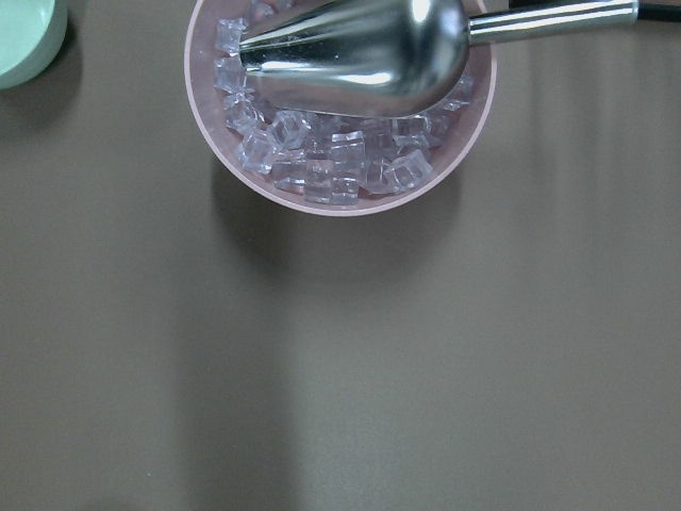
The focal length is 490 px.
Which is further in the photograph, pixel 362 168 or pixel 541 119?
pixel 541 119

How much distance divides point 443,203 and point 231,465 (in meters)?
0.270

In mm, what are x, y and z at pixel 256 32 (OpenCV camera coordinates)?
(-55, -144, 319)

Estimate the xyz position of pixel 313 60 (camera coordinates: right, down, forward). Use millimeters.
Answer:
(-18, -122, 309)

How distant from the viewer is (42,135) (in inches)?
15.83

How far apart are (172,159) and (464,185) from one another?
0.240m

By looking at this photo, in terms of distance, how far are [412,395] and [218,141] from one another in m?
0.243

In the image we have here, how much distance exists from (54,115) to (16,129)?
3.3 centimetres

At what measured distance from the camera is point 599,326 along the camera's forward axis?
0.399m

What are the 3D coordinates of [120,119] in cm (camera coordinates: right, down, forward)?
(-18.1, -11.0, 40.4)

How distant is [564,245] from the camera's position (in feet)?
1.320

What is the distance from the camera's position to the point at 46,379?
1.285 feet

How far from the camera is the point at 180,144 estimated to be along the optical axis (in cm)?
40.4

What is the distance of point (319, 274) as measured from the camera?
15.71 inches

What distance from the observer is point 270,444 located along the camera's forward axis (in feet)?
1.283

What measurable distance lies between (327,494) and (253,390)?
101mm

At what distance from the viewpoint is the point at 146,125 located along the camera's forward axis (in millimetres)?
404

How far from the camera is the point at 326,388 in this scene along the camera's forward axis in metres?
0.394

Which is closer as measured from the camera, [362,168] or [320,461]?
[362,168]

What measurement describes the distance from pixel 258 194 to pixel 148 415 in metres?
0.197
